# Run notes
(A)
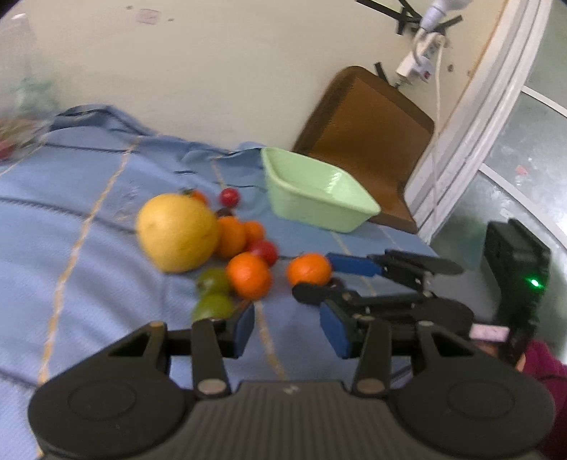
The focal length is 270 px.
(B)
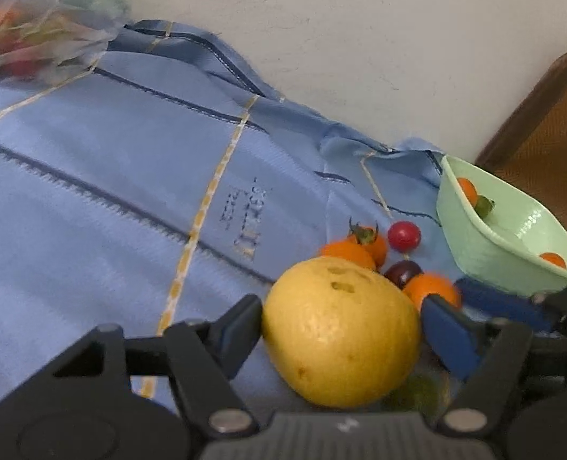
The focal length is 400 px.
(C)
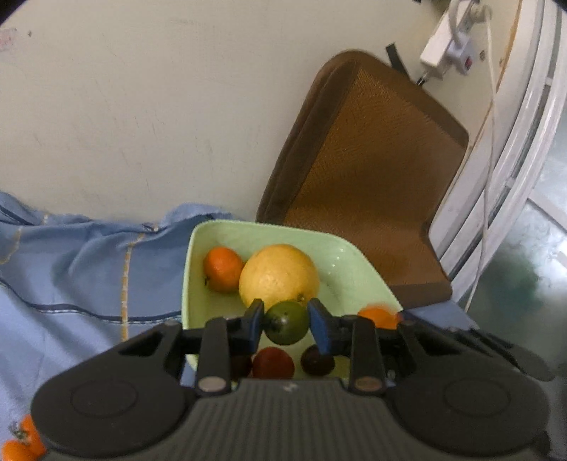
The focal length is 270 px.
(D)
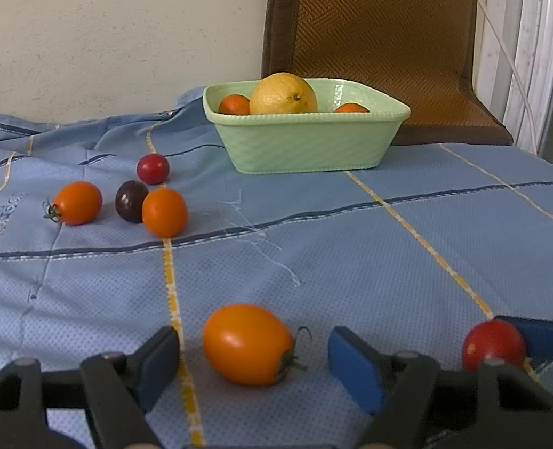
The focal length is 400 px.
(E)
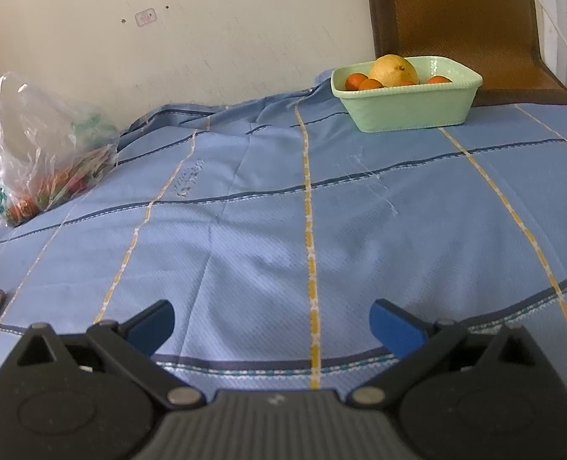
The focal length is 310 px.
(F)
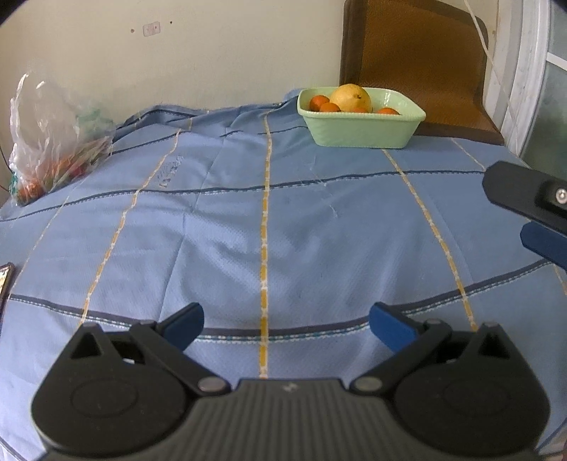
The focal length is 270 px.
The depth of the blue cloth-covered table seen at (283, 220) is 23.1 cm.
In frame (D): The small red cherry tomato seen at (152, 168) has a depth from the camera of 29.3 cm.
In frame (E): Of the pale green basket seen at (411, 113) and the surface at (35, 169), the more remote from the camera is the surface at (35, 169).
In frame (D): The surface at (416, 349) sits 16.5 cm from the camera.
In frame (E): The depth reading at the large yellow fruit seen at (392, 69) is 32.3 cm.
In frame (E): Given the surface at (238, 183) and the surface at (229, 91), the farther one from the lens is the surface at (229, 91).
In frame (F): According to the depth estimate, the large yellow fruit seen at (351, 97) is 33.3 cm from the camera.
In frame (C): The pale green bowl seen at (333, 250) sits 28.3 cm from the camera.
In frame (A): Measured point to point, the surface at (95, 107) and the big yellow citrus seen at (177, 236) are 35.2 cm apart.
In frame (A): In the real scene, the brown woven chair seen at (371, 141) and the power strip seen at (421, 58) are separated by 22.6 cm, point to point.
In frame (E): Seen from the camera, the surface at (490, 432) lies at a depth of 4.0 cm.
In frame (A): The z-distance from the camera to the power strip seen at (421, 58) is 40.6 cm.
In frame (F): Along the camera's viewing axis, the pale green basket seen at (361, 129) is 30.2 cm out.
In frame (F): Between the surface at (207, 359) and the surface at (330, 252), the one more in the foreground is the surface at (207, 359).
